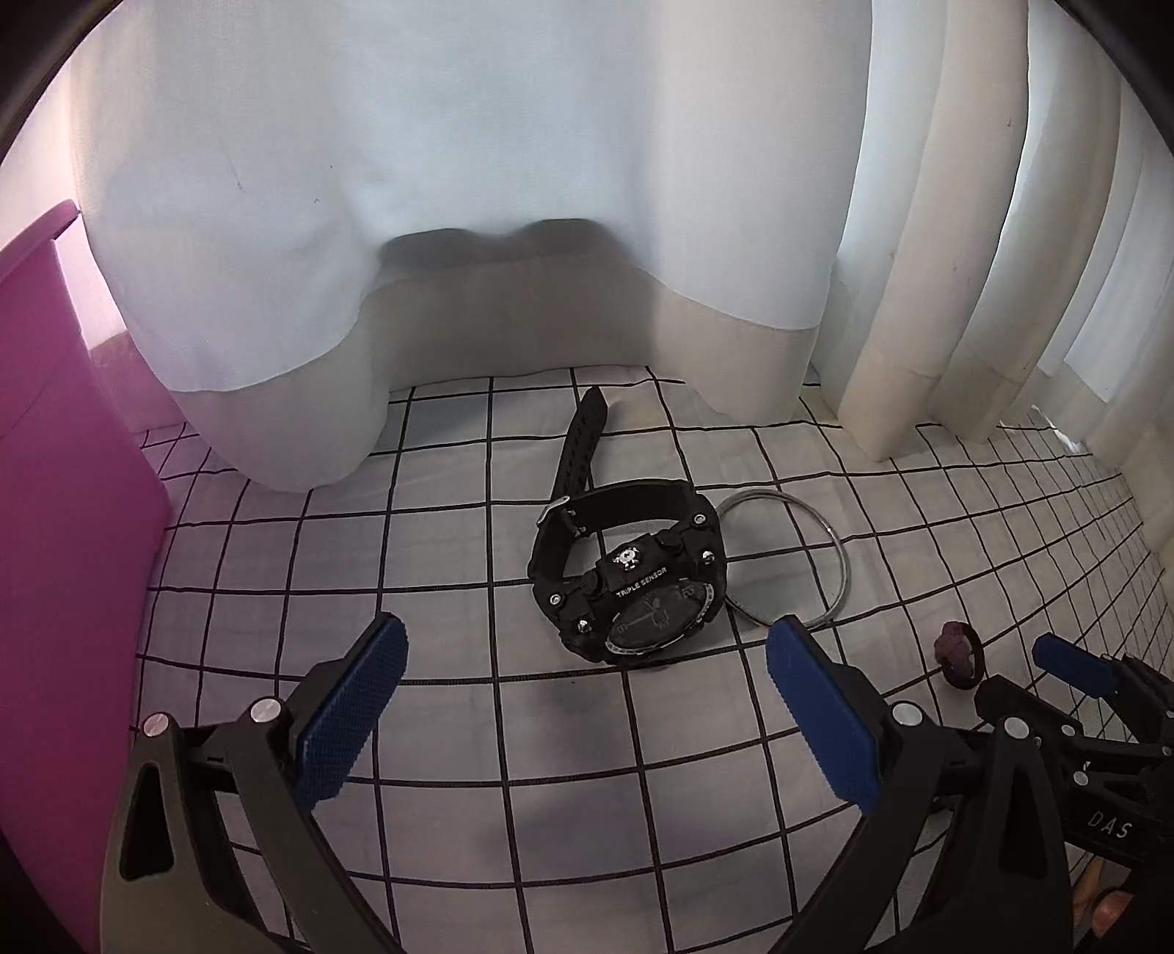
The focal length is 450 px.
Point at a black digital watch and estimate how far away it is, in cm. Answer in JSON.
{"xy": [658, 588], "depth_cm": 13.3}
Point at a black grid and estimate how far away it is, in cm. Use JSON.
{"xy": [919, 511], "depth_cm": 21.1}
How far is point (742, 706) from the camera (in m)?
0.150
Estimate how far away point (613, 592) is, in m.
0.123
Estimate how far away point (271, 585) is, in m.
0.164
